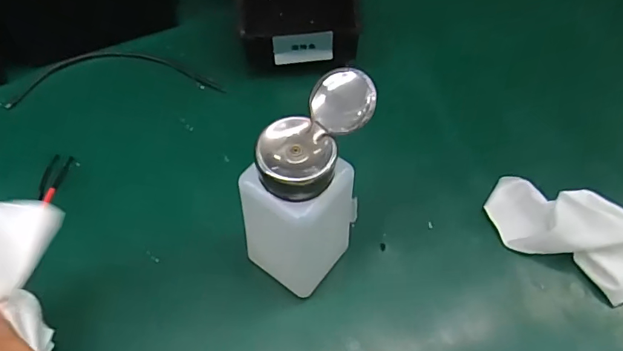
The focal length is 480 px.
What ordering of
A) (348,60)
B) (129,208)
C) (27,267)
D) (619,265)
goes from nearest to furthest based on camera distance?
(27,267)
(619,265)
(129,208)
(348,60)

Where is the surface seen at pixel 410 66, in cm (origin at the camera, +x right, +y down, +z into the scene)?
(8.7, -9.6, 42.0)

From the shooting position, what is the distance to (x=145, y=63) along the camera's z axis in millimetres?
426

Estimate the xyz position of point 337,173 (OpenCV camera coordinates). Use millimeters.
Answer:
(14, -1, 250)

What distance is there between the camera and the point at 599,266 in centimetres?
31.7

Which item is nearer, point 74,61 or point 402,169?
point 402,169

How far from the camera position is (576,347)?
0.304 m

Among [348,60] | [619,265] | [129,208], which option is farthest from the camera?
[348,60]

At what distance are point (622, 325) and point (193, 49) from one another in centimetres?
39.6

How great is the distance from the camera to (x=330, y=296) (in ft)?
1.050

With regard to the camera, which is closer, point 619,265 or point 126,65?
point 619,265

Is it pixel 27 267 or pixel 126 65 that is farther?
pixel 126 65

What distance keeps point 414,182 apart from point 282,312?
0.449 ft

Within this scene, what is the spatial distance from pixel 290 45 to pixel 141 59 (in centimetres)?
13.9

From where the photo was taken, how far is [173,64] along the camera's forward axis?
42.8 centimetres

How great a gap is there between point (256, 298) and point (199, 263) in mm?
50

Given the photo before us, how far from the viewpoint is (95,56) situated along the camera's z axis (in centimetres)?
42.6

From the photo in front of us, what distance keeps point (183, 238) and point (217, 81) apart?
5.70 inches

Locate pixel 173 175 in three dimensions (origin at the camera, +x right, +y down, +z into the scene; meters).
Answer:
(-0.109, 0.000, 0.379)

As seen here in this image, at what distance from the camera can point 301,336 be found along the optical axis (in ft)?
1.023

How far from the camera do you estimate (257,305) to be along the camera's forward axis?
327 mm

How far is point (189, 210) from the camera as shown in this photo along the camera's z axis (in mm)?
366

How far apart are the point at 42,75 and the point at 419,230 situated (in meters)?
0.344
